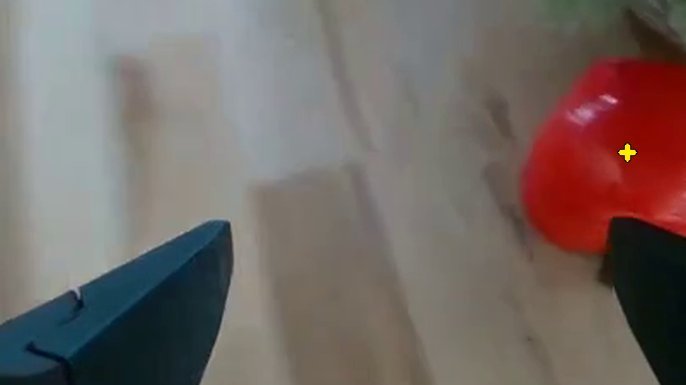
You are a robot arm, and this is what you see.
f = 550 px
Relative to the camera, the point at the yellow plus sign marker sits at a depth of 14.2 cm.
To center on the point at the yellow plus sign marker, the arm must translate right.
